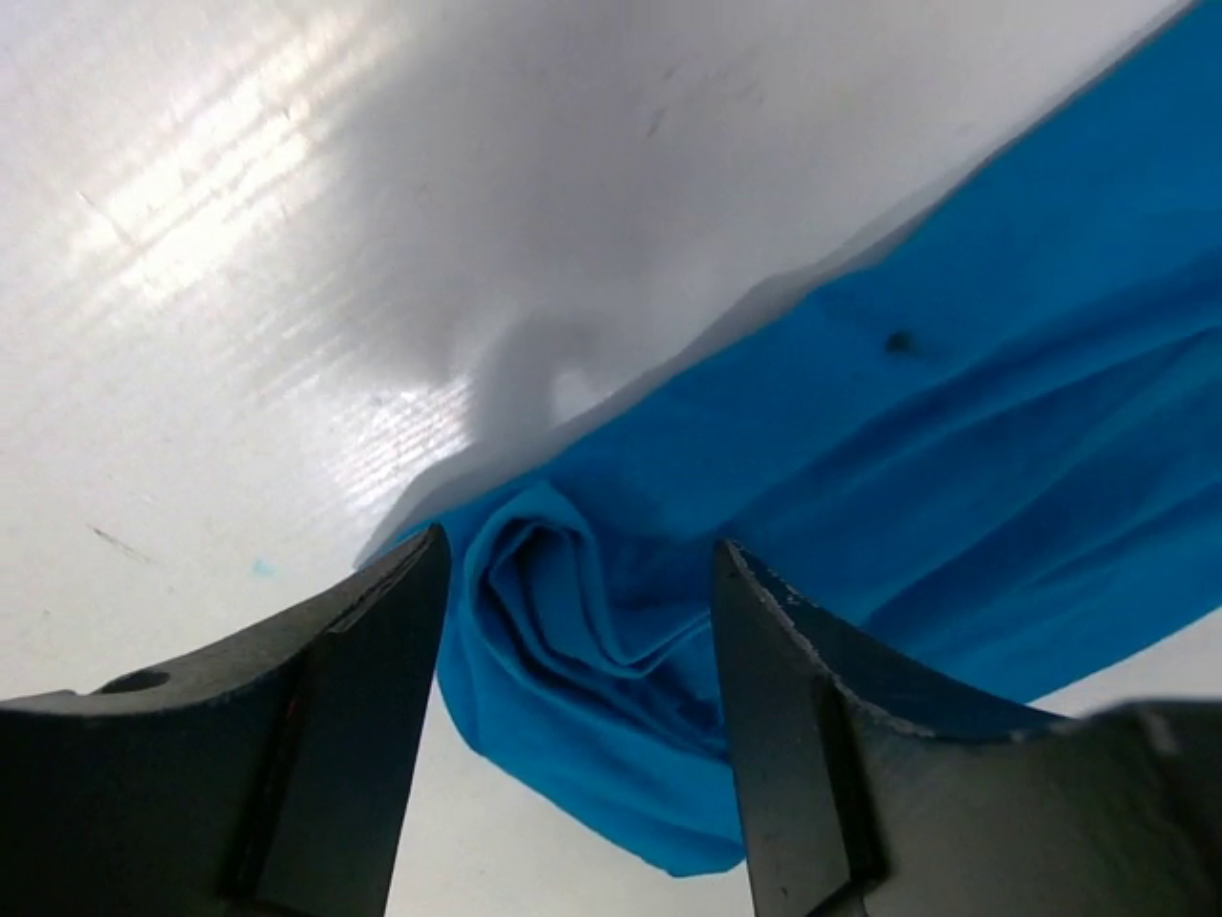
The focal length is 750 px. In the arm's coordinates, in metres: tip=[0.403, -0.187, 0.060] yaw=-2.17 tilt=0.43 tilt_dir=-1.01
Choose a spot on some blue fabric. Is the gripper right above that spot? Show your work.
Blue fabric: pixel (965, 447)
Spot straight below the gripper: (555, 453)
Offset right in the image ≈ 0.104 m
Offset up in the image ≈ 0.000 m
Image right, in the arm's axes = (cos(yaw), sin(yaw)) = (cos(-2.17), sin(-2.17)) = (-0.564, -0.826)
Image up, in the arm's axes = (-sin(yaw), cos(yaw)) = (0.826, -0.564)
Move = offset right × image right + offset up × image up = 0.104 × (-0.564, -0.826) + 0.000 × (0.826, -0.564) = (-0.059, -0.086) m
Goal = tip + move = (0.403, -0.187) + (-0.059, -0.086) = (0.344, -0.273) m
Length of the move = √((-0.059)² + (-0.086)²) = 0.104 m
Lined up (within 0.02 m)? 0.104 ≥ 0.02, so no
